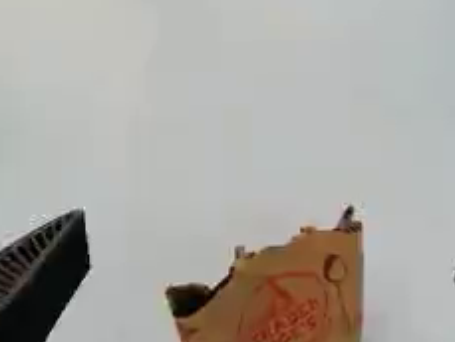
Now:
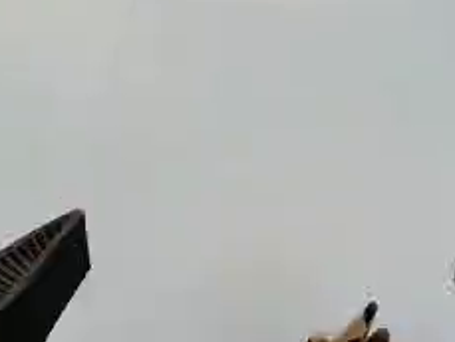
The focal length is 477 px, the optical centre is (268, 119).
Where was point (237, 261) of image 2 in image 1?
[245, 219]
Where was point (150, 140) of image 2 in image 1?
[173, 128]
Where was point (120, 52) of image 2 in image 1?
[149, 63]
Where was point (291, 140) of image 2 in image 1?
[293, 132]
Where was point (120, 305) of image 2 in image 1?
[146, 248]
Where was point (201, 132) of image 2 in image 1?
[217, 124]
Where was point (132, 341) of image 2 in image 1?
[155, 274]
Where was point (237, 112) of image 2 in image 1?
[248, 110]
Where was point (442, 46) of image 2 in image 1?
[425, 66]
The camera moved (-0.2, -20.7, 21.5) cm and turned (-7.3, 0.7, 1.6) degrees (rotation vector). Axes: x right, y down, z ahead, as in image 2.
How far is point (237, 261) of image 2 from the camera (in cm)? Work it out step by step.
In image 1: (245, 219)
Lens distortion: small
Without the rotation = (245, 219) rotated by (7.3, -0.7, -1.6) degrees = (242, 158)
Parallax in y = 158 - 261 = -103 px
Pixels from centre = 158 - 119 = 39 px
Depth = (focal length * move down - pixels from centre * move ahead) / parallax = (477 * (-20.7) - 39 * 21.5) / (-103) = (-9873.9 - 838.5) / (-103) = -10712.4 / (-103) = 104.0 cm
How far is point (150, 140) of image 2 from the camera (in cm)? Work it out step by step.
In image 1: (173, 128)
Lens distortion: small
Without the rotation = (173, 128) rotated by (7.3, -0.7, -1.6) degrees = (166, 70)
Parallax in y = 70 - 140 = -70 px
Pixels from centre = 70 - 119 = -49 px
Depth = (focal length * move down - pixels from centre * move ahead) / parallax = (477 * (-20.7) - (-49) * 21.5) / (-70) = (-9873.9 - (-1053.5)) / (-70) = -8820.4 / (-70) = 126.0 cm
